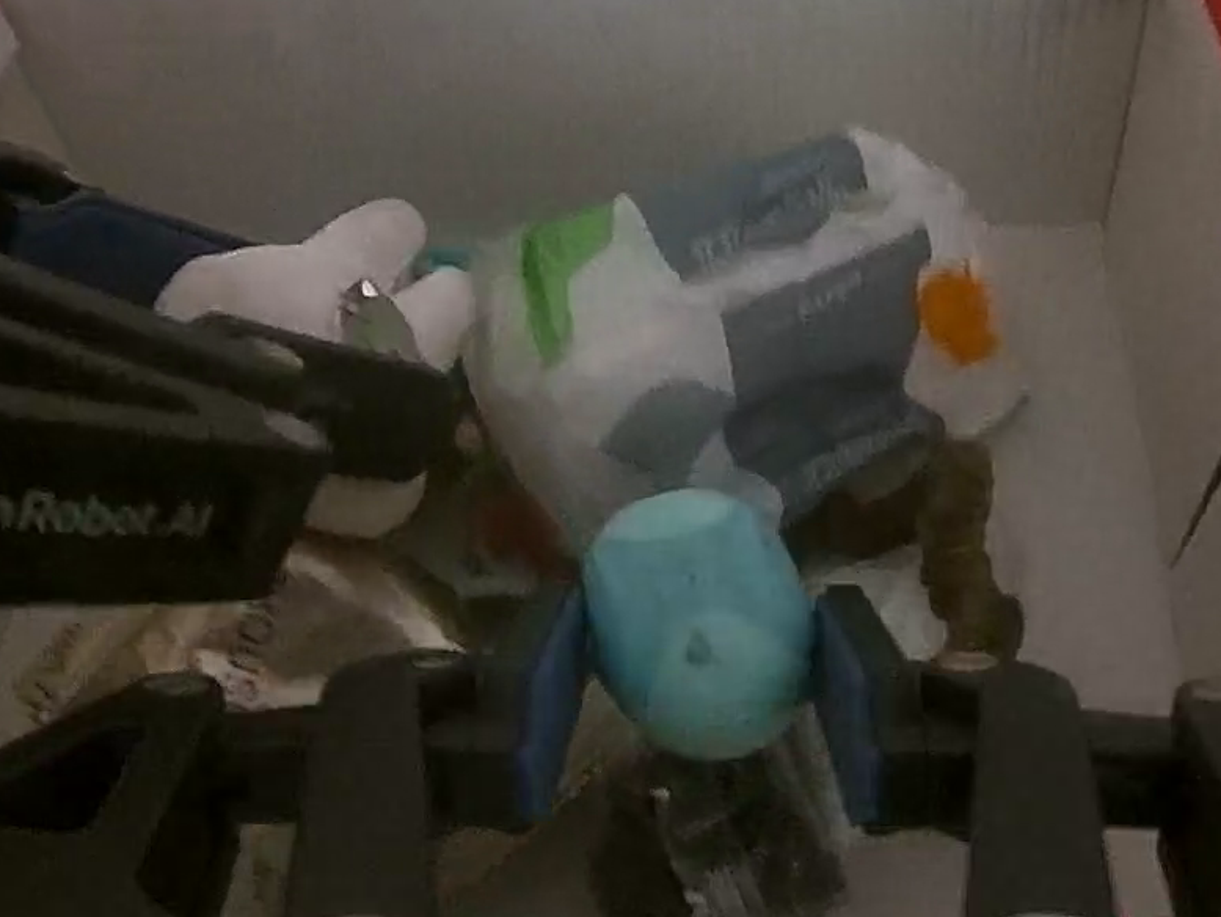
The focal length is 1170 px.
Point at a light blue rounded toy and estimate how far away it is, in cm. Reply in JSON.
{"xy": [699, 602], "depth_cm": 13.7}
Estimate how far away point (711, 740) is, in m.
0.134
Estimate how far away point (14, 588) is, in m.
0.088
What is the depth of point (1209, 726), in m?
0.083
